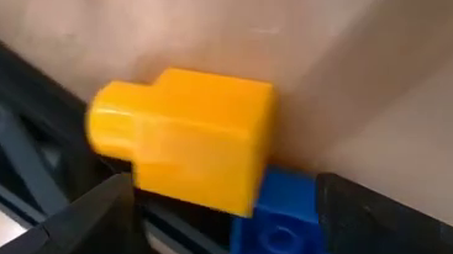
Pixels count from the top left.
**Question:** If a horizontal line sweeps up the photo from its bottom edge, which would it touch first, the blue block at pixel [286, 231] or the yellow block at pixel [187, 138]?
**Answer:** the blue block

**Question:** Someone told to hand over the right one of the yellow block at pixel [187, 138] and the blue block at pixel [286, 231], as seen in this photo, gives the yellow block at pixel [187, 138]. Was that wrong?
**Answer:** yes

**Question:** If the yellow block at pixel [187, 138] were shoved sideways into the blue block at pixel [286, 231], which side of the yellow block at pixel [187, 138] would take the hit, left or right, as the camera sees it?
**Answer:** right

